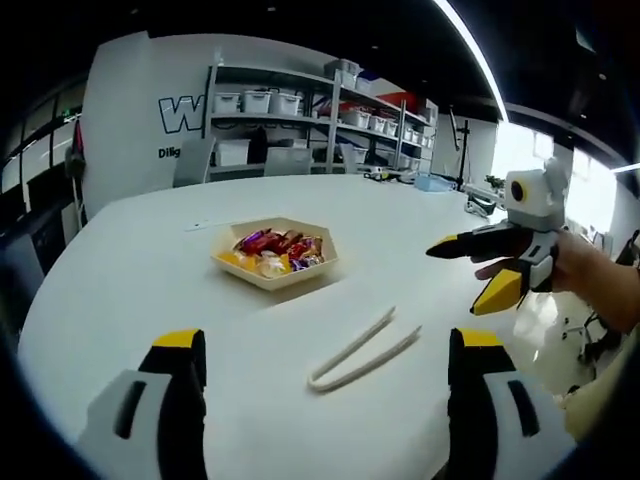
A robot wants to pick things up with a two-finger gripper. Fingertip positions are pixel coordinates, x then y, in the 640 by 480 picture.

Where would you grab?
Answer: [[353, 327], [374, 342]]

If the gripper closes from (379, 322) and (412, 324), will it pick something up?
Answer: No

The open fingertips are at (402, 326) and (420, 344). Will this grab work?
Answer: Yes

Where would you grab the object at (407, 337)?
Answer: [[393, 335], [409, 351]]

